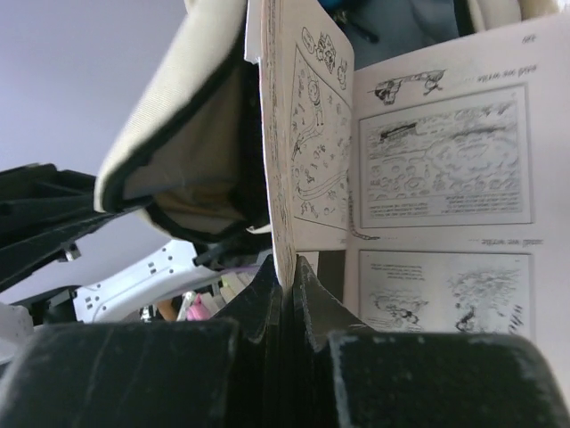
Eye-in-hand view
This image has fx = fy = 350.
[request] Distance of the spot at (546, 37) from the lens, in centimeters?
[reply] 17.1 centimeters.
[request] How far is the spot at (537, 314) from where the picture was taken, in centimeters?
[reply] 16.4 centimeters.
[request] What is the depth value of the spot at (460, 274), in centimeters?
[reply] 18.0 centimeters.
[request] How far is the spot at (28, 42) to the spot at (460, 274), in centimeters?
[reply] 66.3 centimeters.
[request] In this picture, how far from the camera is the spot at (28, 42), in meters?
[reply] 0.522 meters.
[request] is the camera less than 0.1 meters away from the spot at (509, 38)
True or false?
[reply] False.
